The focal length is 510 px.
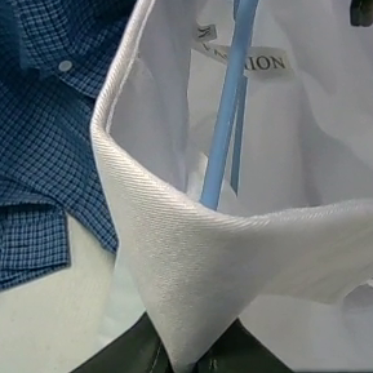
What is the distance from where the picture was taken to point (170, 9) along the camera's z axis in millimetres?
115

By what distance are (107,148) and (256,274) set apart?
0.033 metres

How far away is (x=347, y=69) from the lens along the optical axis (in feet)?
0.662

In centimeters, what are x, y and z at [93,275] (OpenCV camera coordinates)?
(-9.0, 8.7, 48.7)

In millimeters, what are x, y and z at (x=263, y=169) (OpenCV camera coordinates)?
(32, -7, 208)

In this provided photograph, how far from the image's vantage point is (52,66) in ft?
1.598

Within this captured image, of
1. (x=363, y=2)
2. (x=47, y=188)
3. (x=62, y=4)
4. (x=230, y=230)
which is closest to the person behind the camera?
(x=230, y=230)

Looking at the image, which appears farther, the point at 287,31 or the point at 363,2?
the point at 287,31

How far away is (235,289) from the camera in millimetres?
87

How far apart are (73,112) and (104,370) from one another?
0.451 m

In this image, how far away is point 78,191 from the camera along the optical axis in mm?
520

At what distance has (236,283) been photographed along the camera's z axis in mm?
86

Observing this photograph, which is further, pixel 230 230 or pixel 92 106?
pixel 92 106

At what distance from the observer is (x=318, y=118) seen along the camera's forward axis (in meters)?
0.208

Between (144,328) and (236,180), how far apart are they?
109 millimetres

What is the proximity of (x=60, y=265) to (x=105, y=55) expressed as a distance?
0.677 feet

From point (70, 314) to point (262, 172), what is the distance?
32.7 centimetres

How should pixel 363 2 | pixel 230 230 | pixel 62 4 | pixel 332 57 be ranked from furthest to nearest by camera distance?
pixel 62 4 → pixel 332 57 → pixel 363 2 → pixel 230 230

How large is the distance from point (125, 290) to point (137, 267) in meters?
0.385

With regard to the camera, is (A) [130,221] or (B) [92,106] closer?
(A) [130,221]

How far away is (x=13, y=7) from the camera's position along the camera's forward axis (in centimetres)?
45.1

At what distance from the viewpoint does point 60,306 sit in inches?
18.92

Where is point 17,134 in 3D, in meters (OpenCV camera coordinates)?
(-0.176, -0.053, 0.545)
